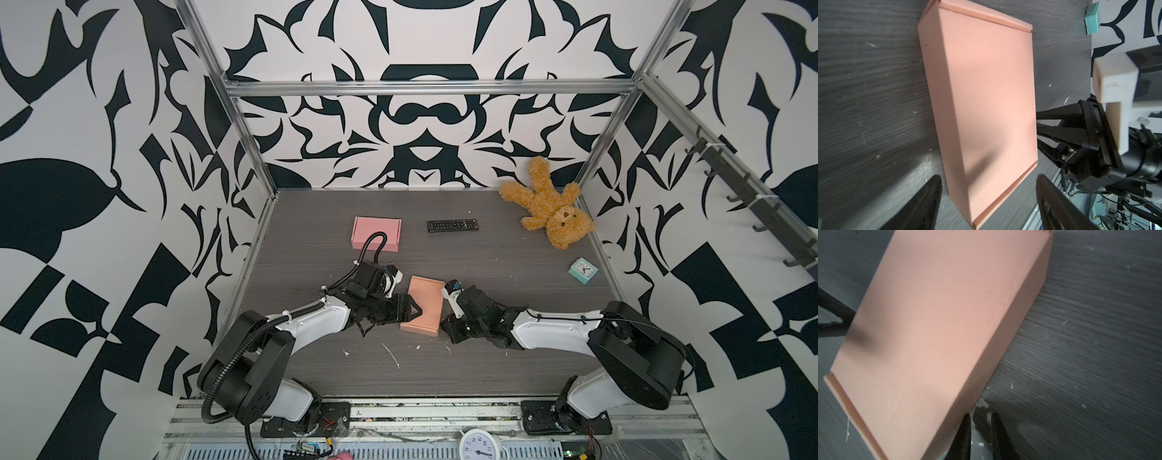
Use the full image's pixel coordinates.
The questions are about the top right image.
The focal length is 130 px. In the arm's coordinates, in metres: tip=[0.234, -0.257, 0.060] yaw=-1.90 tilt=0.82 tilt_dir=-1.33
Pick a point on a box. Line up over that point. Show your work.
Box: at (984, 94)
Spot straight below the gripper: (978, 178)
Error right in the image ≈ 0.005 m
Error up in the image ≈ 0.061 m
Image right, in the arm's axes = (cos(yaw), sin(yaw)) = (cos(-1.90), sin(-1.90)) = (-0.323, -0.946)
Image up, in the arm's axes = (-sin(yaw), cos(yaw)) = (0.946, -0.323)
Move = error right × image right + error up × image up = 0.005 × (-0.323, -0.946) + 0.061 × (0.946, -0.323) = (0.056, -0.024) m
New position = tip + move = (0.234, -0.257) + (0.056, -0.024) = (0.290, -0.281) m
Length of the move = √(0.056² + (-0.024)²) = 0.061 m
Lined up already (within 0.02 m)? 0.061 ≥ 0.02, so no
